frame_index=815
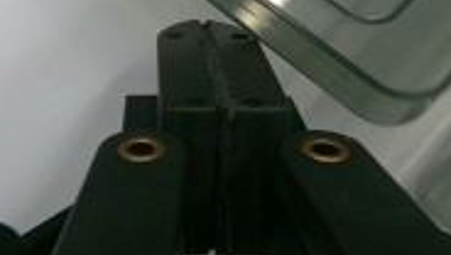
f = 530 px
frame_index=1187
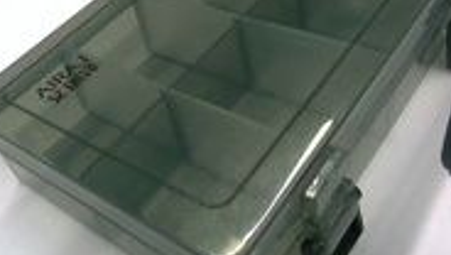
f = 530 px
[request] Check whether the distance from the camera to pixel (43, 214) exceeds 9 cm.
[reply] yes
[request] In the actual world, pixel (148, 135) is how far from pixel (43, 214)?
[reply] roughly 6.6 cm
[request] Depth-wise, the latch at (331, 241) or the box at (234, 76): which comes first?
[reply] the latch
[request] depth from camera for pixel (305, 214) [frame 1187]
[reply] roughly 15.8 cm
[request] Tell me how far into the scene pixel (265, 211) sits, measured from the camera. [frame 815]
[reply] roughly 8.9 cm
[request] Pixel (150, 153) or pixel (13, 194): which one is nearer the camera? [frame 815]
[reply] pixel (150, 153)
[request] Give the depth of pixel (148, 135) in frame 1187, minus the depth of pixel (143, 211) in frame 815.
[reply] 12.3 cm
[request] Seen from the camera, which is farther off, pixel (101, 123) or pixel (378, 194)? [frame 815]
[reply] pixel (101, 123)
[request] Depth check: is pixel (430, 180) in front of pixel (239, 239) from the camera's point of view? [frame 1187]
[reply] no
